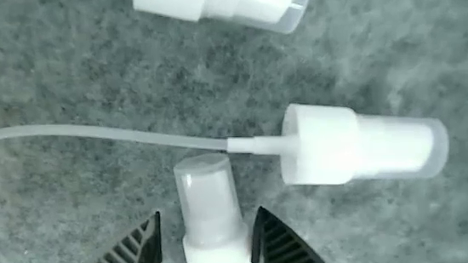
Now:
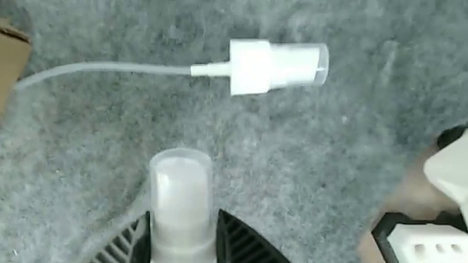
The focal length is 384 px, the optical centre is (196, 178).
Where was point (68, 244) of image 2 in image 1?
out of view
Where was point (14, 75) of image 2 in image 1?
out of view
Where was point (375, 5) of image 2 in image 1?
out of view
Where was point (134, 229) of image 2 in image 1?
on the gripper
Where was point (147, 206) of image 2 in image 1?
out of view
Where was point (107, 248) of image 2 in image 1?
on the gripper
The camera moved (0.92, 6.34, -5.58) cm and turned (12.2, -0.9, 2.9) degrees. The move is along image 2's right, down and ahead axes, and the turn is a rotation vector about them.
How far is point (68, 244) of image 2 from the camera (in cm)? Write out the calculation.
Same point in image 1: out of view, so can't triangulate
Estimated depth ≈ 19.0 cm
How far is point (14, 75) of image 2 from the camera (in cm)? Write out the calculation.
Same point in image 1: out of view, so can't triangulate
Estimated depth ≈ 17.6 cm
